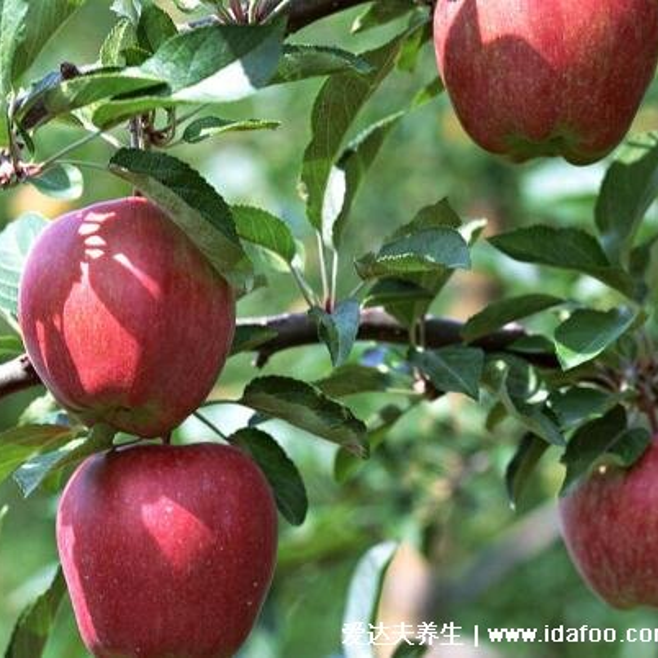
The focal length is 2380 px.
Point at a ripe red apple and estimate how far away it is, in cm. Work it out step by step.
Position in the image: (125, 316)
Opposite edges: (77, 211), (174, 426)
Apparent size = sqrt((174 - 77)^2 + (426 - 211)^2) = 236 px
Actual size: about 7.6 cm
Distance from the camera = focal length * actual size / apparent size = 2380 * 7.6 / 236 = 76.6 cm
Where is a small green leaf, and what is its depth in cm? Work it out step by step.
Position in the image: (338, 126)
Opposite edges: (308, 218), (395, 38)
Apparent size = sqrt((395 - 308)^2 + (218 - 38)^2) = 200 px
Actual size: about 7.5 cm
Distance from the camera = focal length * actual size / apparent size = 2380 * 7.5 / 200 = 89.2 cm
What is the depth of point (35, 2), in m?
0.77
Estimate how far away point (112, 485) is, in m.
0.81
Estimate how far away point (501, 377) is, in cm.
87.3
